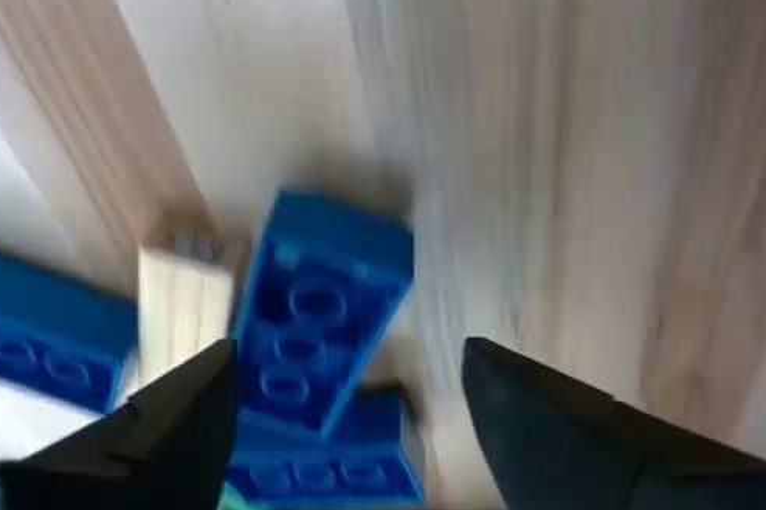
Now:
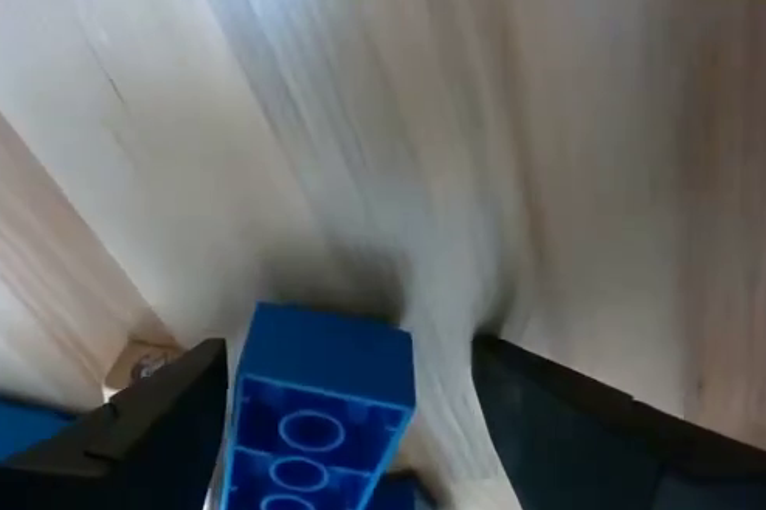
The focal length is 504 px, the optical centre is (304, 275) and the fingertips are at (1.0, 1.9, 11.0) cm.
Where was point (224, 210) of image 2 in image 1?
[291, 109]
